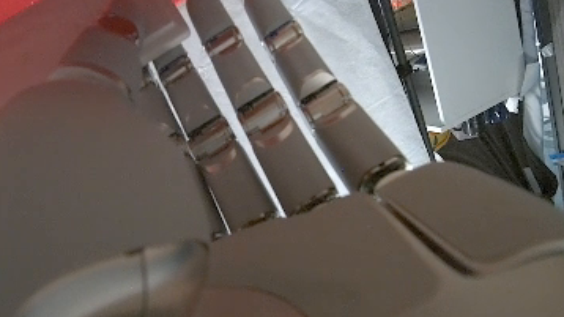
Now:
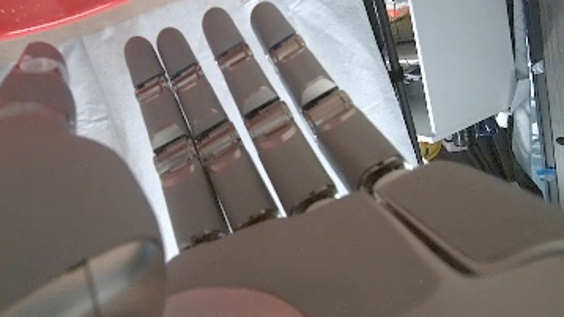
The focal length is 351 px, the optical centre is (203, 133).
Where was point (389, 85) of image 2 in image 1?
[397, 81]
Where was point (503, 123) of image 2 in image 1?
[513, 109]
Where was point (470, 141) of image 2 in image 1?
[480, 128]
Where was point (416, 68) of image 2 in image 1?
[422, 57]
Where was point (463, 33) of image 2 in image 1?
[469, 20]
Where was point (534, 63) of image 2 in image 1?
[543, 46]
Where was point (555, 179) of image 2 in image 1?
out of view
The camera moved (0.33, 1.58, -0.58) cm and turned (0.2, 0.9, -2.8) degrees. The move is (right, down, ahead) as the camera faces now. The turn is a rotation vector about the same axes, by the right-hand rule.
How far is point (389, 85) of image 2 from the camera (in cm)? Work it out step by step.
In image 1: (397, 81)
Lens distortion: small
With the camera's turn undone = (397, 81) rotated by (-0.2, -0.9, 2.8) degrees = (392, 92)
Shift in y = 92 - 85 = 7 px, too small to triangulate
Depth ≈ 76.2 cm
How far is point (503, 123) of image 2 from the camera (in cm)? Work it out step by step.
In image 1: (513, 109)
Lens distortion: small
With the camera's turn undone = (513, 109) rotated by (-0.2, -0.9, 2.8) degrees = (504, 125)
Shift in y = 125 - 123 = 2 px, too small to triangulate
Depth ≈ 197.8 cm
